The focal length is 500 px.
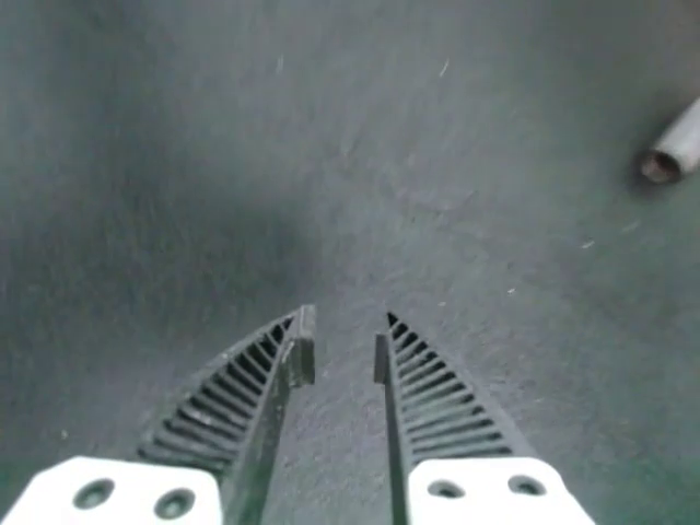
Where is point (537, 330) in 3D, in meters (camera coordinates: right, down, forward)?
(0.066, 0.025, 0.167)

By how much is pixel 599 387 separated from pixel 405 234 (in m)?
0.082

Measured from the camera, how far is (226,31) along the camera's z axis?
0.584ft

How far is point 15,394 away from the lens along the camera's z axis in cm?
14.6

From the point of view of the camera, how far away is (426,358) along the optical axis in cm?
10.3

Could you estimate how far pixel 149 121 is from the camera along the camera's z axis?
0.167 metres

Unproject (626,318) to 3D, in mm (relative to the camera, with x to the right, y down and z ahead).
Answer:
(99, 22, 172)

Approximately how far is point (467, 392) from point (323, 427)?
7.3 centimetres

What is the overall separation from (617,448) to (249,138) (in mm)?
159

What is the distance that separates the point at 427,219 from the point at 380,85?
5.2 centimetres

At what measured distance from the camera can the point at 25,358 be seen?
0.148m

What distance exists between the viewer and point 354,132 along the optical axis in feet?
0.573

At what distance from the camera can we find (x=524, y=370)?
0.537 ft

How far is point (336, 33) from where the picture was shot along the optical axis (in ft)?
0.597

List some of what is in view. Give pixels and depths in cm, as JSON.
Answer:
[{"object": "grey sleeve", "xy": [669, 156], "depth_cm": 17.6}]
